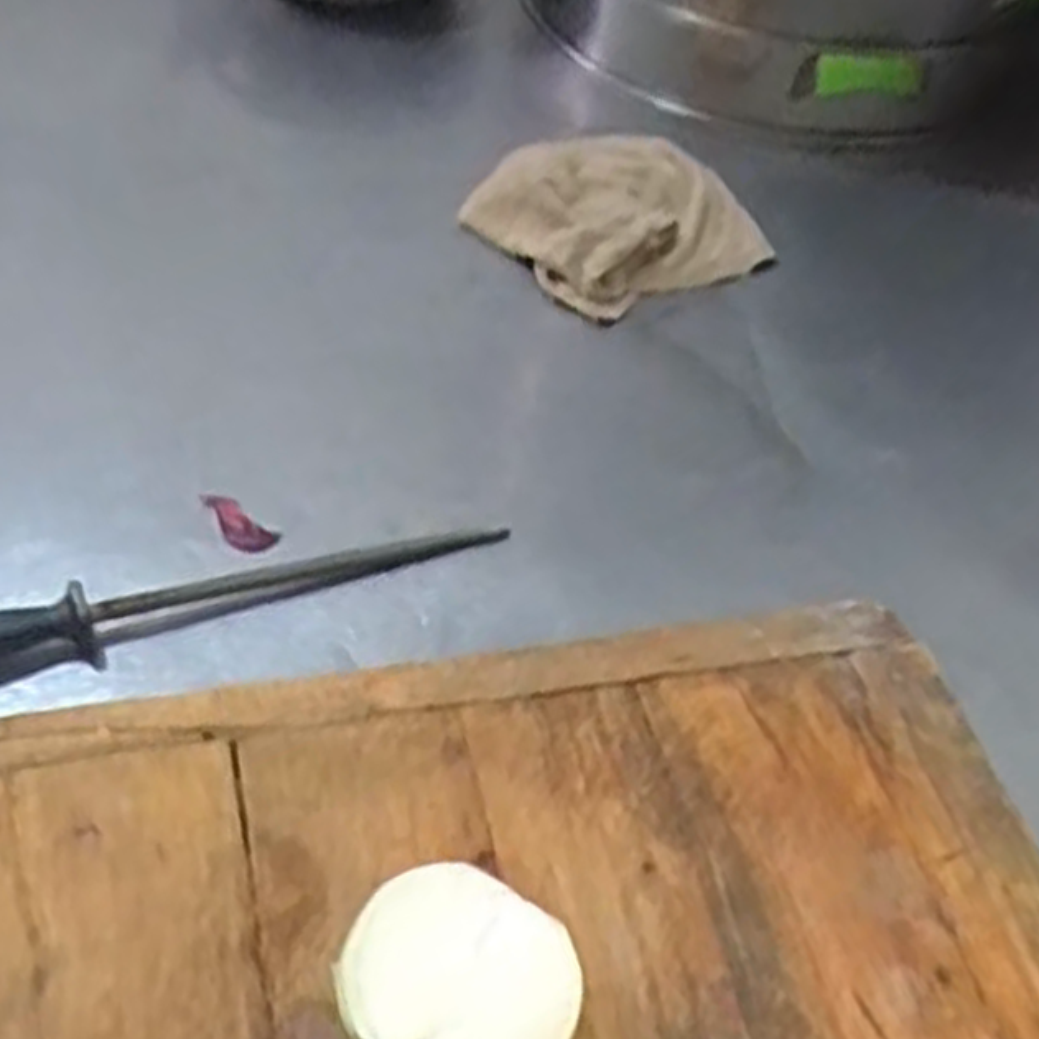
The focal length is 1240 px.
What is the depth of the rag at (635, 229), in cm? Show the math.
Endpoints: (463, 229), (762, 231)
Physical size ~ 24.5 cm
Apparent size = sqrt((762 - 463)**2 + (231 - 229)**2) = 299 px
Depth = focal length * physical size / apparent size = 1240 * 24.5 / 299 = 101.6 cm
